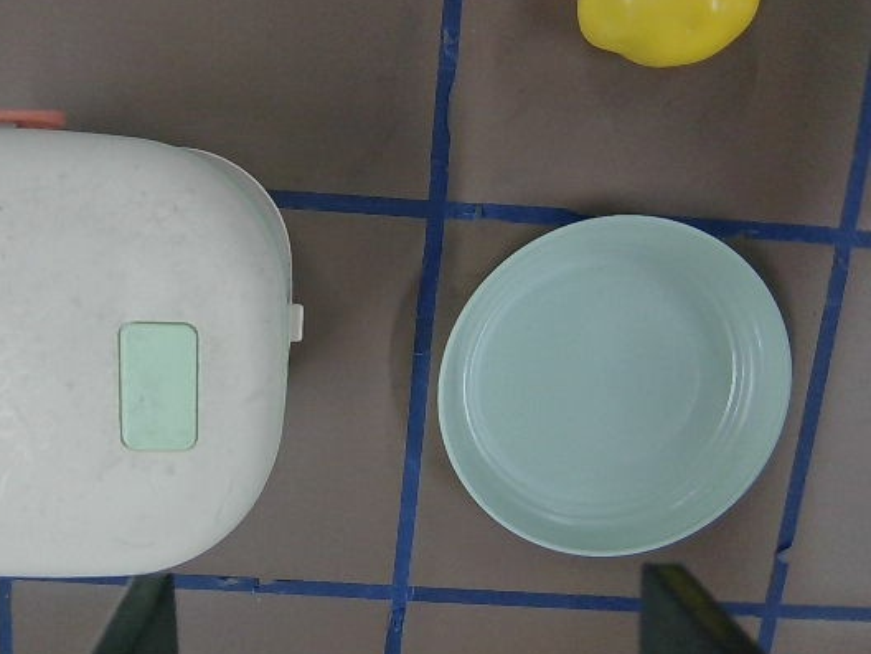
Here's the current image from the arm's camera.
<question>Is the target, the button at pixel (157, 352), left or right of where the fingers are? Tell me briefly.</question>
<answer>Looks like left.</answer>
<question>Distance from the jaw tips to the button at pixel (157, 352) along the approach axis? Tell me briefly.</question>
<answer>10.0cm in the pointing direction.</answer>
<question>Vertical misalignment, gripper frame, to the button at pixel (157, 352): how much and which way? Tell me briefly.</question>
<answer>That's 3.2cm up, gripper frame.</answer>
